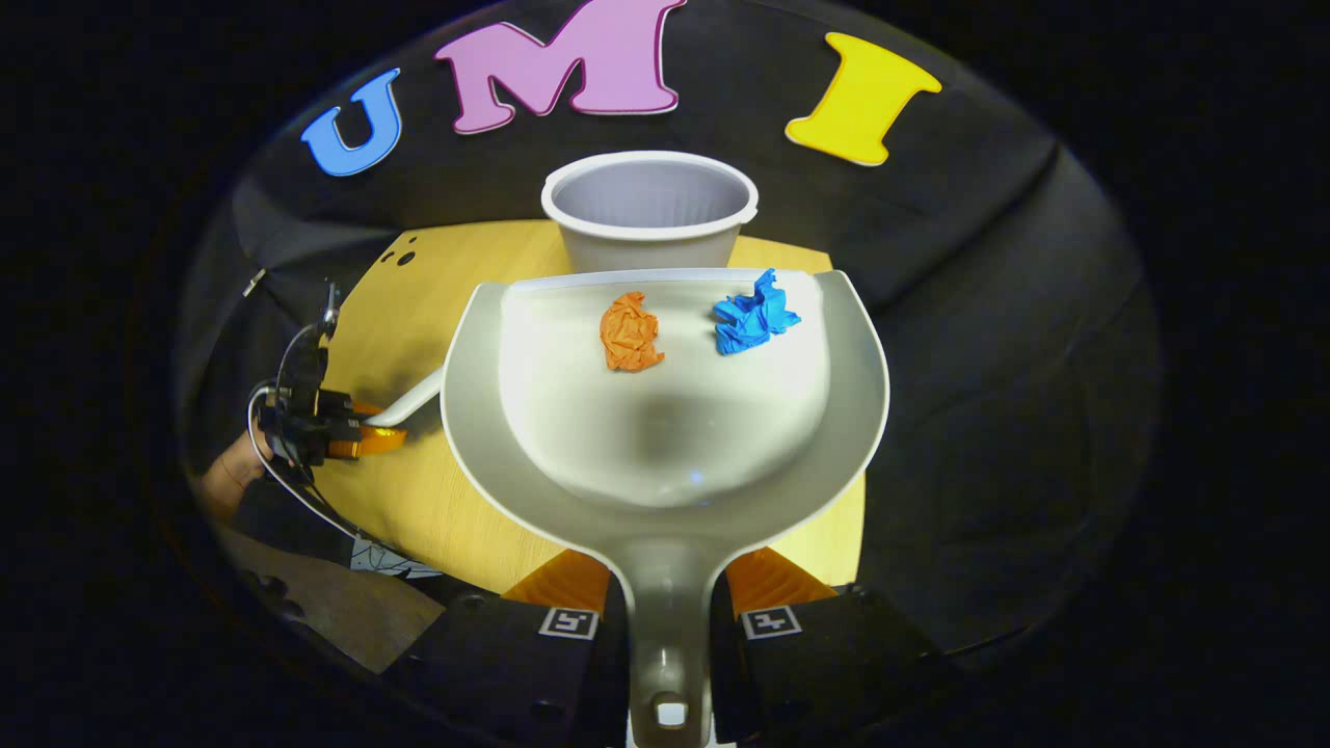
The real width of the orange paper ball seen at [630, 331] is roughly 3.3cm.
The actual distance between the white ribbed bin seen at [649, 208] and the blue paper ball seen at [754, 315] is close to 36.3cm.
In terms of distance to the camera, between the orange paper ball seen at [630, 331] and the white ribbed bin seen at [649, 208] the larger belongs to the white ribbed bin.
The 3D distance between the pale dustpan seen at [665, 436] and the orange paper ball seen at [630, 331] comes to 6.7cm.
